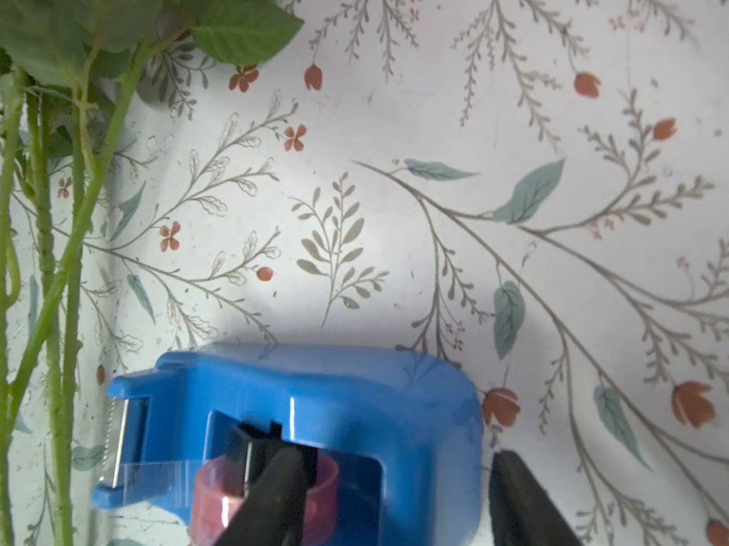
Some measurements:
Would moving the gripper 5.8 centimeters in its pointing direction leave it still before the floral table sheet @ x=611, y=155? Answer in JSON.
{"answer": true}
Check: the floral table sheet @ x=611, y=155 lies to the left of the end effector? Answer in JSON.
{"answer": false}
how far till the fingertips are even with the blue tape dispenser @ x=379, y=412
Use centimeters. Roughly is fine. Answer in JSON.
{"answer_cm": 1}
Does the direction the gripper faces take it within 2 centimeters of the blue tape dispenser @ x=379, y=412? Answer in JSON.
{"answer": true}
